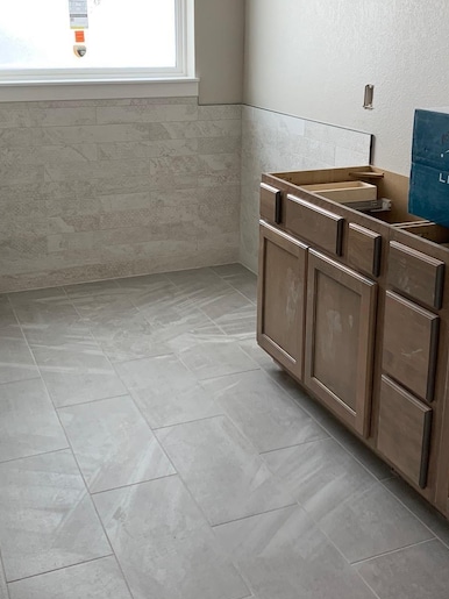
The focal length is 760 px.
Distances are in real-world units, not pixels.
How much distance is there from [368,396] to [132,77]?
2582 mm

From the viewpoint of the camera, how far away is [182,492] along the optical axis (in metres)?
2.58

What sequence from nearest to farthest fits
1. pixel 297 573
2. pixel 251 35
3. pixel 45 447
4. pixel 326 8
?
pixel 297 573, pixel 45 447, pixel 326 8, pixel 251 35

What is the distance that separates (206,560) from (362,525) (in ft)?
1.66

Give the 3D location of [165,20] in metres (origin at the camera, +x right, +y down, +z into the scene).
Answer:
(-0.35, -1.65, 4.36)

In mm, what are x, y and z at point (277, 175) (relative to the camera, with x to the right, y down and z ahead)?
(220, -519, 3121)

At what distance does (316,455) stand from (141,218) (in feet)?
7.23

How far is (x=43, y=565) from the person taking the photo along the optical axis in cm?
225

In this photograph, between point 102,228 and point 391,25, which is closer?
point 391,25

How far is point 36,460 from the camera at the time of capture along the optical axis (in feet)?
9.06

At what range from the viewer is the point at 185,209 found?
4.63 m

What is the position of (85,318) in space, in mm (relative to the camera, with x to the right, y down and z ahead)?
(-729, 94, 4006)

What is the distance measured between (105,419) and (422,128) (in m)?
1.63

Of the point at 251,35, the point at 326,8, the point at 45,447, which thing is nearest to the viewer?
the point at 45,447

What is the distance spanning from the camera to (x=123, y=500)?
8.34 ft

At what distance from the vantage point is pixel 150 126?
4.38 m

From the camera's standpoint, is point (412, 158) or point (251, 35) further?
point (251, 35)

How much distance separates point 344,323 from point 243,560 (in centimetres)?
88

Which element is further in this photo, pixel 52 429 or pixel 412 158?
pixel 52 429

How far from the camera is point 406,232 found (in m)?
2.38

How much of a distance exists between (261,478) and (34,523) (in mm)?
756

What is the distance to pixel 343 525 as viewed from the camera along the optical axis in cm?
243

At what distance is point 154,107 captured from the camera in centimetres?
435
